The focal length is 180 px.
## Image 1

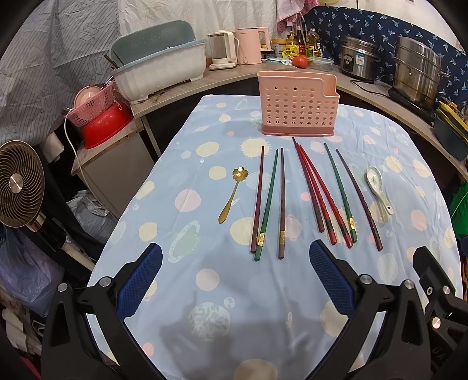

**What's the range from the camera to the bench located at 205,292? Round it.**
20 centimetres.

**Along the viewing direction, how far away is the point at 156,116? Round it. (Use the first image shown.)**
61 centimetres.

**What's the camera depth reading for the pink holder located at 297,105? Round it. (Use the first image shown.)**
35 centimetres.

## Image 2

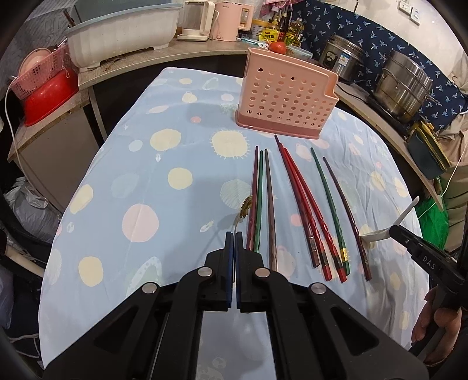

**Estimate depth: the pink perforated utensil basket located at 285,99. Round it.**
28 centimetres.

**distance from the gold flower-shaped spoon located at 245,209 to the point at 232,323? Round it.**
13 centimetres.

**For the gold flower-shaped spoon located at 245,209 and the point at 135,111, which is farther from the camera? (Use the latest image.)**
The point at 135,111.

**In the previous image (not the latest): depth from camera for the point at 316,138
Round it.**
38 centimetres.

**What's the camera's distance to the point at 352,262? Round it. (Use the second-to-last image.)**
20 centimetres.

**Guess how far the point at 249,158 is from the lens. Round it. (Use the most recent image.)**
28 centimetres.

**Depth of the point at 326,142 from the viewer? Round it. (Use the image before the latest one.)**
37 centimetres.

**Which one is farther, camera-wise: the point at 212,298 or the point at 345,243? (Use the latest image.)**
The point at 345,243.

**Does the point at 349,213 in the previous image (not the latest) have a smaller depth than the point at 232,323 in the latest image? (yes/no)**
No.

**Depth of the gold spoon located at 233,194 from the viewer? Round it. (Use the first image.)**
31 centimetres.

